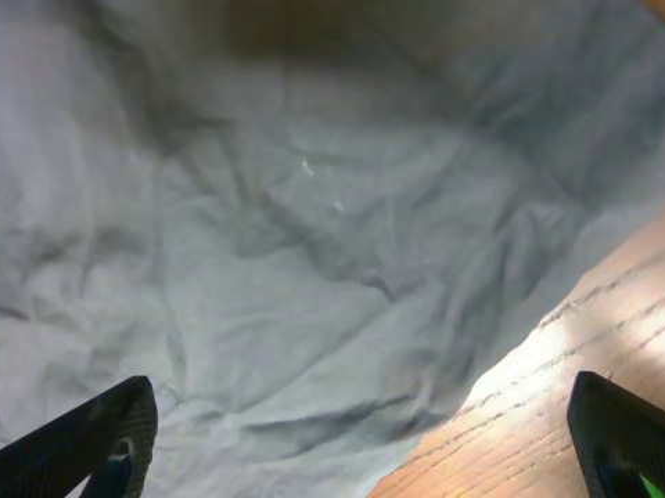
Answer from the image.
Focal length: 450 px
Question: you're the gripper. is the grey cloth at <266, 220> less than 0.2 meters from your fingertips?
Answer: Yes.

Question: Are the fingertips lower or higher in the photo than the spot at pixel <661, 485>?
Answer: Higher.

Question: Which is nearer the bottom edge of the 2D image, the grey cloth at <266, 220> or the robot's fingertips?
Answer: The robot's fingertips.

